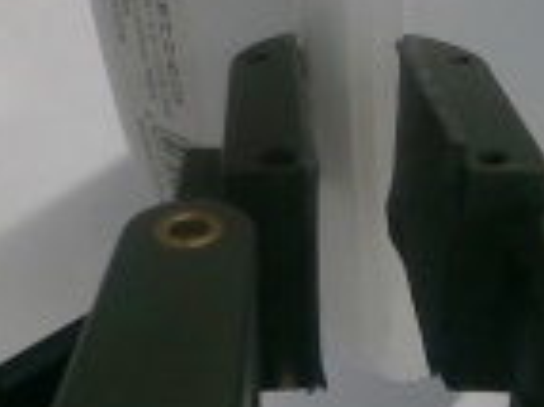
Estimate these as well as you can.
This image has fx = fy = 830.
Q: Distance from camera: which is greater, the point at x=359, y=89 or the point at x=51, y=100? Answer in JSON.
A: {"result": "point at x=51, y=100"}
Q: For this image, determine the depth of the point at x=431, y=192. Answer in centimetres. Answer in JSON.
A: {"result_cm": 9.2}
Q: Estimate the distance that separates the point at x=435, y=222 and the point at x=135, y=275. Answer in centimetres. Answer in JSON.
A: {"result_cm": 3.5}
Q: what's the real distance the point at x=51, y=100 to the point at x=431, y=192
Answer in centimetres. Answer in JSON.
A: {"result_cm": 13.7}
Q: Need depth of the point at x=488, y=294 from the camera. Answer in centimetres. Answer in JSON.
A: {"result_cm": 8.6}
